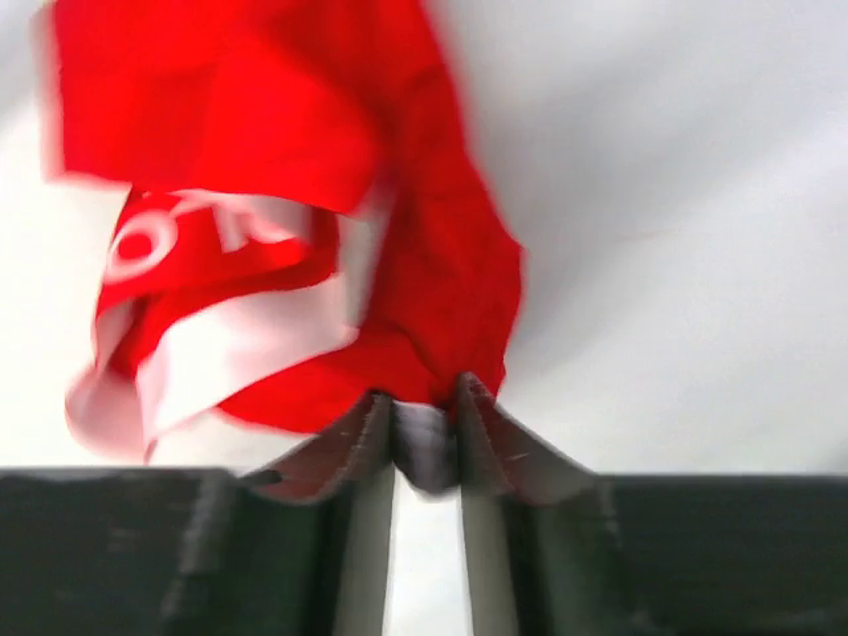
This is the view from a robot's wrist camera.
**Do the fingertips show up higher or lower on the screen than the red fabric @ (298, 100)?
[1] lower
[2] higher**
1

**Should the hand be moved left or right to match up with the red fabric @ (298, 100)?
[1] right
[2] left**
2

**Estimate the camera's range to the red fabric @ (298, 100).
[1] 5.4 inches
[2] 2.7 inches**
1

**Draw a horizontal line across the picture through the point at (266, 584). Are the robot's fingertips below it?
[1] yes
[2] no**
2

